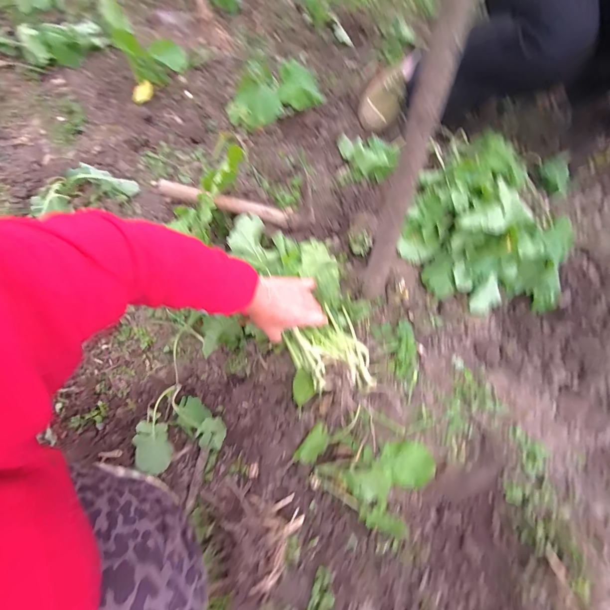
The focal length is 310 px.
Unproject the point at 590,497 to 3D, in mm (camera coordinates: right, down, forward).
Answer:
(498, 335, 546)

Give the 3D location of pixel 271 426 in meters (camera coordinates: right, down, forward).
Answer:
(-0.058, 0.212, 0.547)

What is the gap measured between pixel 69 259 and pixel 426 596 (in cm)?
64.9

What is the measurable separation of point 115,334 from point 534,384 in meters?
0.823

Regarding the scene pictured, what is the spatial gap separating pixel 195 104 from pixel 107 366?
660 millimetres

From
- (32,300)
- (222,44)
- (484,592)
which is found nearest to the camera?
(32,300)

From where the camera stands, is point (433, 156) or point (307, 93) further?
point (307, 93)

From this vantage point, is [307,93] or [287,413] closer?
[287,413]

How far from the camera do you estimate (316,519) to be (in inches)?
21.72

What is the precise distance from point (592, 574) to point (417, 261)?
564mm

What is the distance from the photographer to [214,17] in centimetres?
87.0

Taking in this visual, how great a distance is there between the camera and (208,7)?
86.4cm

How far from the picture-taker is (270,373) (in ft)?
1.971

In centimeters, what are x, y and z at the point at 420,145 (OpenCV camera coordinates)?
(13.0, -17.9, 35.2)

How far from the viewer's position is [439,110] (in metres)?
0.321

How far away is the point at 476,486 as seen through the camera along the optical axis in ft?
1.911

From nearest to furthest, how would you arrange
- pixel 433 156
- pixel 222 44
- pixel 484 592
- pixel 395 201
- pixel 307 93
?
pixel 395 201, pixel 484 592, pixel 433 156, pixel 307 93, pixel 222 44

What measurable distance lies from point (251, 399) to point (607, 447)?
66.5 cm

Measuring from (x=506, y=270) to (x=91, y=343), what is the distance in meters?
0.822

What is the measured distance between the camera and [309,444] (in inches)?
21.75

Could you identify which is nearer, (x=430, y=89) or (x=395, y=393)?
(x=430, y=89)

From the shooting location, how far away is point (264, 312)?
47.3cm

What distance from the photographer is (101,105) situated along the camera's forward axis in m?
0.856
